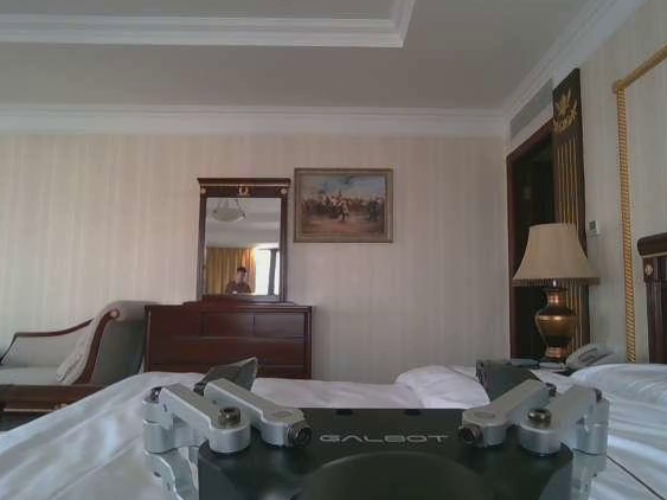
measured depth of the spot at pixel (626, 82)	218 centimetres
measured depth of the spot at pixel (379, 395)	145 centimetres
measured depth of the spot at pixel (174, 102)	374 centimetres
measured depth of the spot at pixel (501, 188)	377 centimetres
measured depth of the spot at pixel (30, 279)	369 centimetres
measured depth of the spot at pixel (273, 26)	286 centimetres
